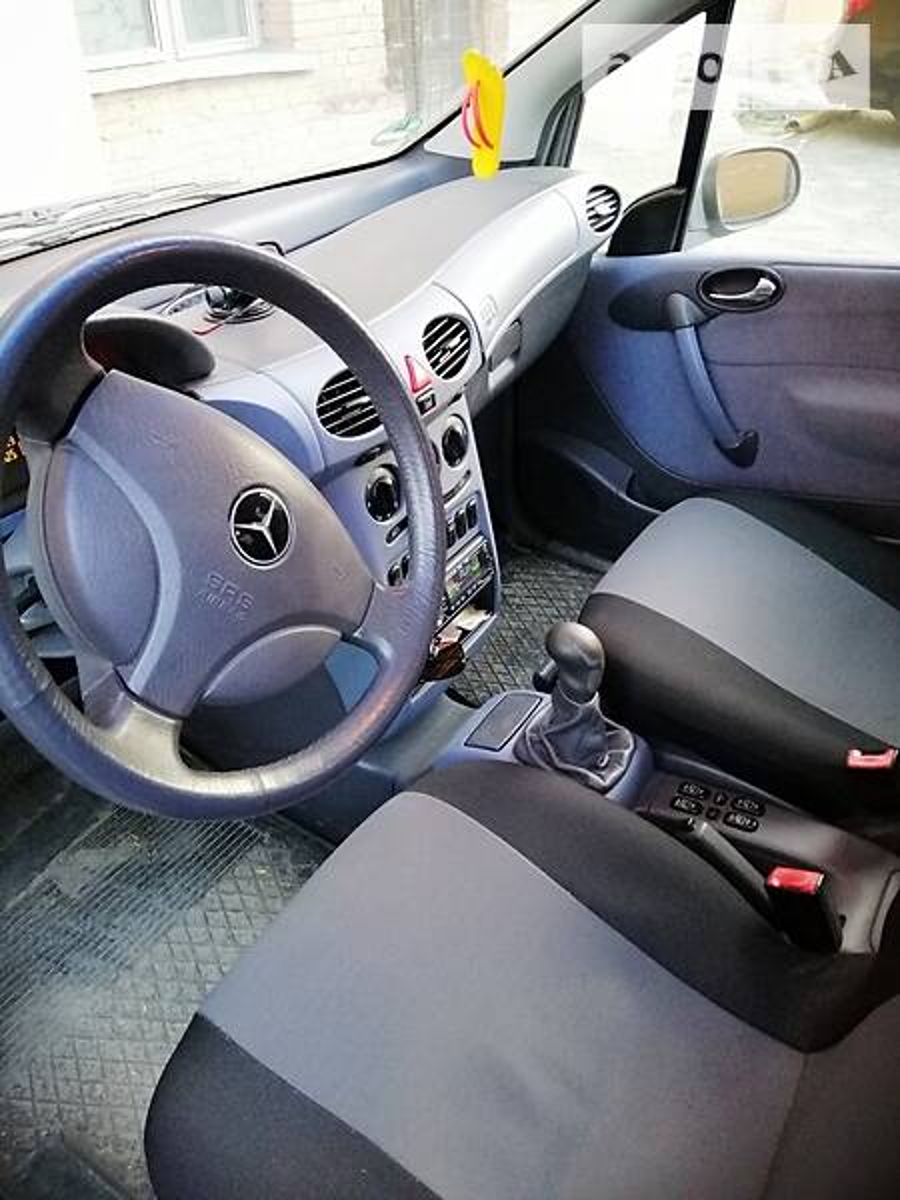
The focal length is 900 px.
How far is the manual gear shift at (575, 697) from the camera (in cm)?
92.7
